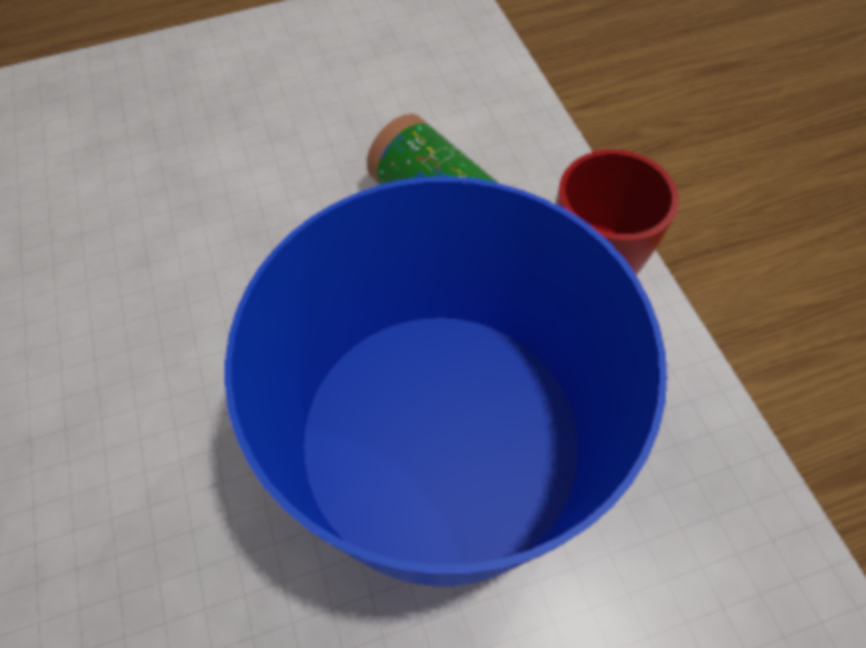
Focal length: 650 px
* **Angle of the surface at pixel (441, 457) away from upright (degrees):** 90°
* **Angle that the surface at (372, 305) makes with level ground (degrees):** 84°
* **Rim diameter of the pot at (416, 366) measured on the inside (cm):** 23.1 cm
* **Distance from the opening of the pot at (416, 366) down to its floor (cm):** 15.0 cm
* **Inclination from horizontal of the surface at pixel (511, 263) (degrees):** 85°
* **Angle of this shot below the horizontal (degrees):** 61°
